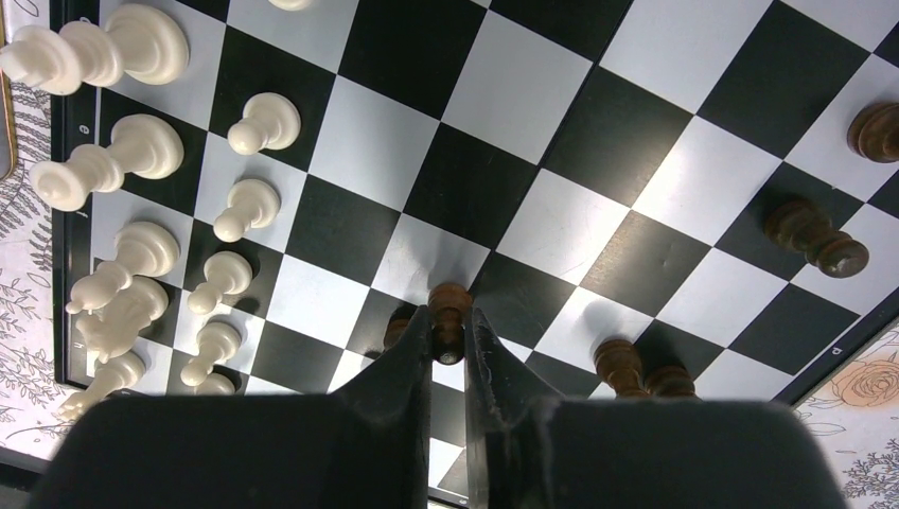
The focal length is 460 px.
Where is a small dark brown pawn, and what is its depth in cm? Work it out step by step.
Position in the image: (800, 230)
Edge pixels: (806, 257), (830, 221)
Span in the image = √((830 − 806)² + (257 − 221)²) = 43 px
Real span ≈ 1.2 cm
Depth = focal length × real span ÷ span in the image = 460 × 1.2 ÷ 43 = 12.8 cm
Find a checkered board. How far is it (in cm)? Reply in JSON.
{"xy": [550, 153], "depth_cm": 13.5}
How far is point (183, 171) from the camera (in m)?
0.144
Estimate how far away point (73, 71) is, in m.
0.094
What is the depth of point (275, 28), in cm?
12.2
